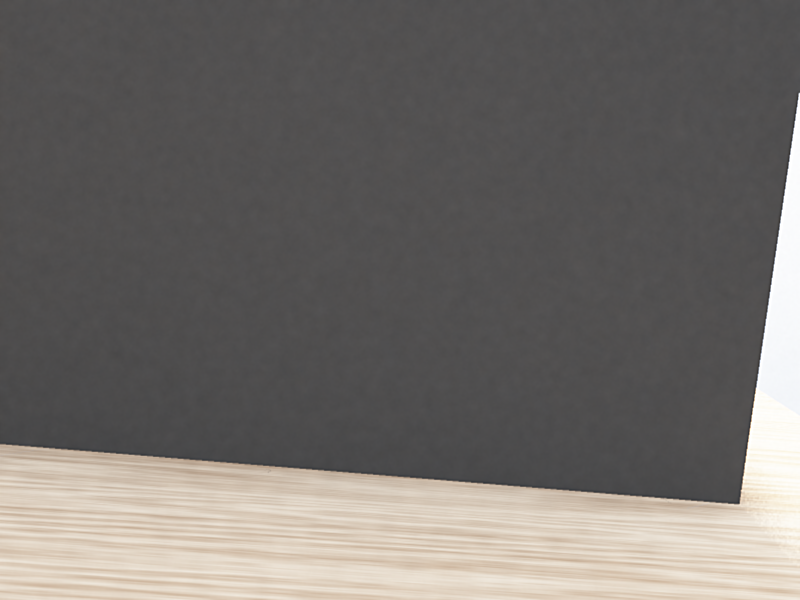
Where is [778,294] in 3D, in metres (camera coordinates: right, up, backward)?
(0.985, 0.014, -2.569)

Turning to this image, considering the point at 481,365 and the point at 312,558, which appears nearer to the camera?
the point at 312,558

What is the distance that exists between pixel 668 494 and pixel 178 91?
0.181 metres

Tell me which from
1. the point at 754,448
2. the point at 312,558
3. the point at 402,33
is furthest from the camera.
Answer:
the point at 754,448

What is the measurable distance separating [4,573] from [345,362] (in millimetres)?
109

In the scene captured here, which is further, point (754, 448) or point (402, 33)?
point (754, 448)

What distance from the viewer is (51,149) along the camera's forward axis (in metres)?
0.274

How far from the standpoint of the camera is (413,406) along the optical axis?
0.936 feet

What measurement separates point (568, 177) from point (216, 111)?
0.099m

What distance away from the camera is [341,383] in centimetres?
28.4

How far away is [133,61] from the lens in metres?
0.270

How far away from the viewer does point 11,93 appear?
0.890ft

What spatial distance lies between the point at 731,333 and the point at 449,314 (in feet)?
0.265

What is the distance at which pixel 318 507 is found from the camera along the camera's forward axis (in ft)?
0.851

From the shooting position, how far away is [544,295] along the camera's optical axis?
0.919 feet

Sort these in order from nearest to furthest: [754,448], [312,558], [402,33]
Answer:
[312,558] → [402,33] → [754,448]

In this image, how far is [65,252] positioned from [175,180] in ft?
0.123

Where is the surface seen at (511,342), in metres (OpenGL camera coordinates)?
(0.032, -0.012, -0.282)

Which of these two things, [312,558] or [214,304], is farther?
[214,304]

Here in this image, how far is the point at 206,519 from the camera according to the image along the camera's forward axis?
245 millimetres

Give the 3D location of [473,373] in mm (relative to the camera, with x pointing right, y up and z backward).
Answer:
(21, -21, -284)

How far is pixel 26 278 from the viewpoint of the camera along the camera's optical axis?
27.9 cm

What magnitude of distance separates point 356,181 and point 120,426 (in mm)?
99
